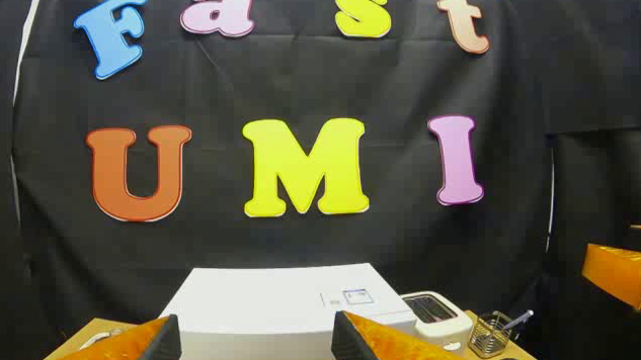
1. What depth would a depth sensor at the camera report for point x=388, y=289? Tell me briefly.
54 cm from the camera.
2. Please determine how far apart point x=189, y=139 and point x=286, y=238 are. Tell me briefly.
Around 40 cm.
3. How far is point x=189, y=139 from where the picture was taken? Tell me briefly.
It's roughly 81 cm from the lens.
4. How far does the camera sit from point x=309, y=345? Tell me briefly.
41 cm from the camera.
